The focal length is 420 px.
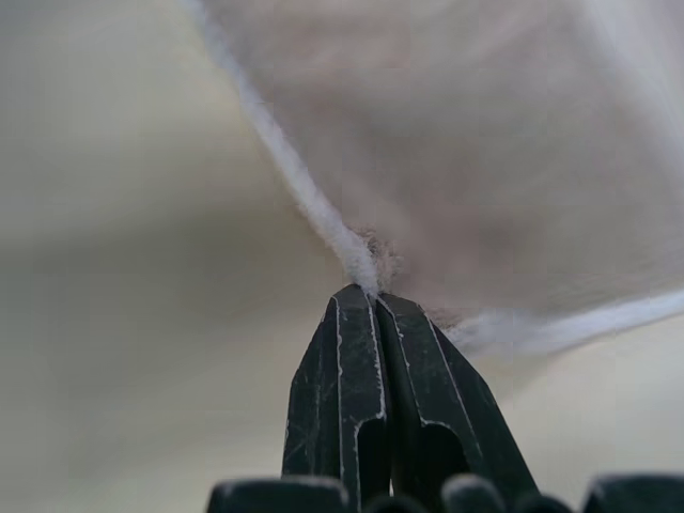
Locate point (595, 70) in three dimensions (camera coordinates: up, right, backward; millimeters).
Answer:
(79, 111, -178)

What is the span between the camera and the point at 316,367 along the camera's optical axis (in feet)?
0.22

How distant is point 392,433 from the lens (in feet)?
0.20

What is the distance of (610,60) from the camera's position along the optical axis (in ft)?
0.58

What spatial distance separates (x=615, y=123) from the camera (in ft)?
0.58

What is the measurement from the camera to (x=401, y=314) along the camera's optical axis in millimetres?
77

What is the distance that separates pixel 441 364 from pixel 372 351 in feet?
0.04

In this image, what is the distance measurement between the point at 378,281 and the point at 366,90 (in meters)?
0.09

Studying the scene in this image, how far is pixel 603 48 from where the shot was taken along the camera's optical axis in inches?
7.03

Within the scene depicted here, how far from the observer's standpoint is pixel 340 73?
0.510ft

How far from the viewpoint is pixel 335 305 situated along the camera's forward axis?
80 mm

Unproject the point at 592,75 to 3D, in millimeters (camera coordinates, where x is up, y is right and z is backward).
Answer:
(77, 109, -177)

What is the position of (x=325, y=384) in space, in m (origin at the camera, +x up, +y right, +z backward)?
(-0.019, -0.002, -0.063)

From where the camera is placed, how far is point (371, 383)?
0.204 ft
